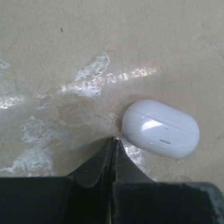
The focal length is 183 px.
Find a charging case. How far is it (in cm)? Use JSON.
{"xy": [160, 128], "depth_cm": 13.7}
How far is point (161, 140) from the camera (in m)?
0.139
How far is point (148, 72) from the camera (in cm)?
15.8
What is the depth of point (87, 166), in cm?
8.7
